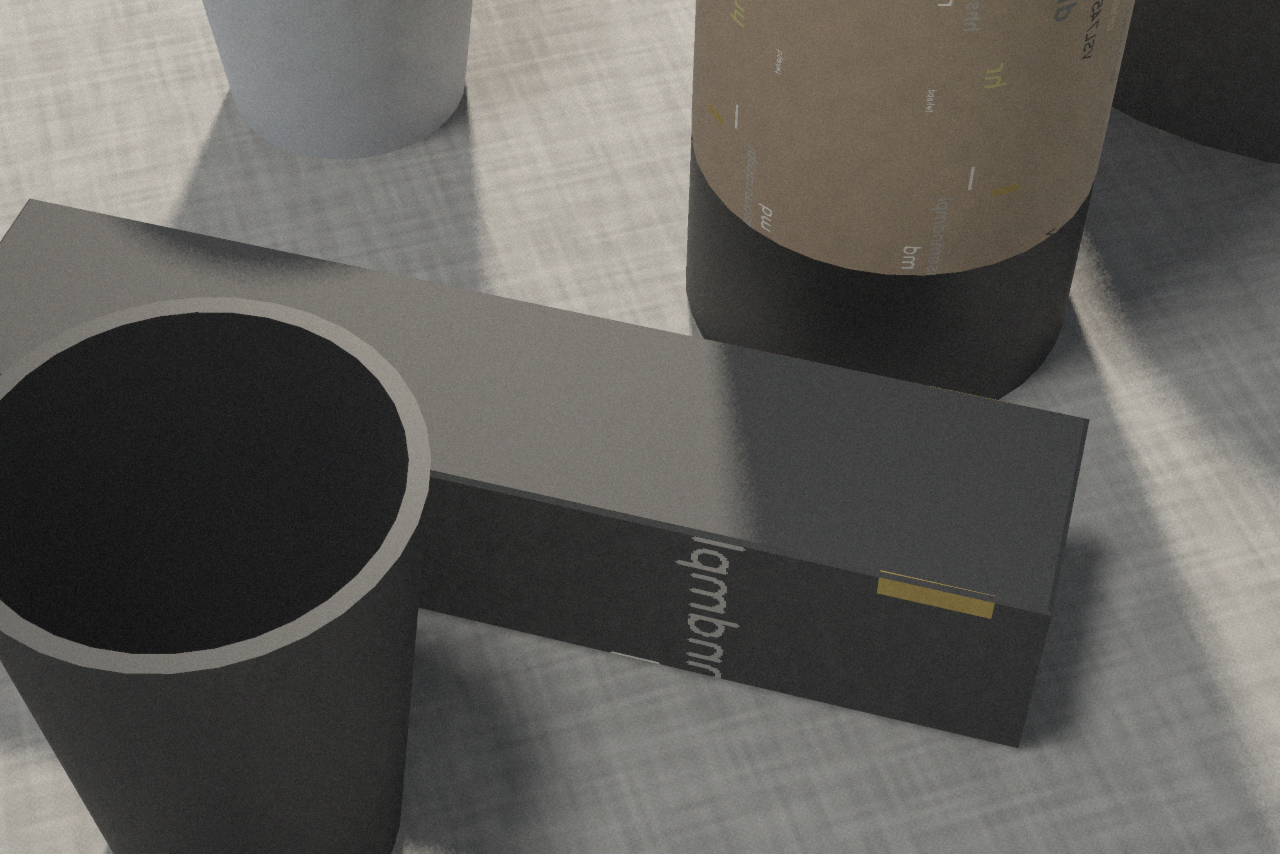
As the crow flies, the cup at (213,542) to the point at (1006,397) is 16 centimeters.
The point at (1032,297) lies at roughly 41 centimeters from the camera.
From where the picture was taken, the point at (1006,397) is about 43 centimeters away.
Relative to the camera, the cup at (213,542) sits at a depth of 35 centimeters.
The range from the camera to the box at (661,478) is 36 centimeters.
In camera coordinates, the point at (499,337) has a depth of 38 centimeters.
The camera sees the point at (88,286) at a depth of 39 centimeters.
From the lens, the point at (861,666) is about 37 centimeters away.
